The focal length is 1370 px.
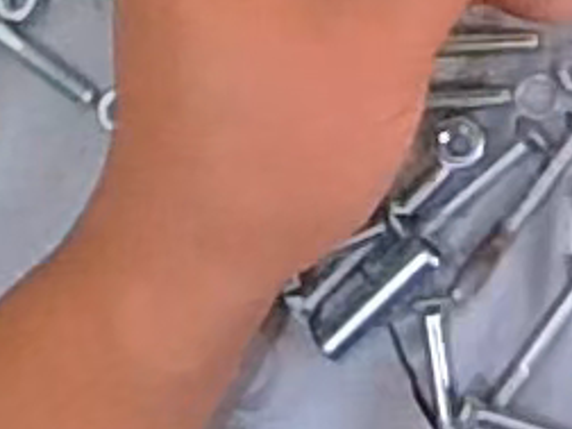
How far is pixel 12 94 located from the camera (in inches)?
15.02

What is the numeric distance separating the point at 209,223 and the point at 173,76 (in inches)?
1.19

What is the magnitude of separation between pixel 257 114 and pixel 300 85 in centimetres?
1.0

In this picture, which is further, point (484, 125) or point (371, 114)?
point (484, 125)

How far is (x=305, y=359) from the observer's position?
0.360m

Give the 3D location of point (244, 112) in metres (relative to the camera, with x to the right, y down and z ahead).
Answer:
(-0.008, -0.020, 0.265)

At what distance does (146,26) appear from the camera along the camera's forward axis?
0.909 feet

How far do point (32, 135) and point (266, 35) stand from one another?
5.35 inches

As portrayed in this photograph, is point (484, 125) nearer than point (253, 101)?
No

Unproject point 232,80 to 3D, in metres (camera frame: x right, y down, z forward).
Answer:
(-0.010, -0.026, 0.266)

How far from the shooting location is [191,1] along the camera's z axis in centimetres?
26.7

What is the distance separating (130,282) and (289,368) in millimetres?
85

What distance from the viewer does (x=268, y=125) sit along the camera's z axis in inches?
10.38

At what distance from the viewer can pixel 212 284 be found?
11.22 inches

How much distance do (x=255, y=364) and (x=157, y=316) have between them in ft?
0.271

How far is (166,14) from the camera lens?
0.893ft

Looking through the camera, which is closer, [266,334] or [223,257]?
[223,257]

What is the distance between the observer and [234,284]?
287 mm

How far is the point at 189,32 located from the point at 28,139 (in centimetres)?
12.5

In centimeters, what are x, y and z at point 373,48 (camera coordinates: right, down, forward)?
(1.7, -3.2, 26.5)

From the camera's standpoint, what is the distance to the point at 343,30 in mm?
261
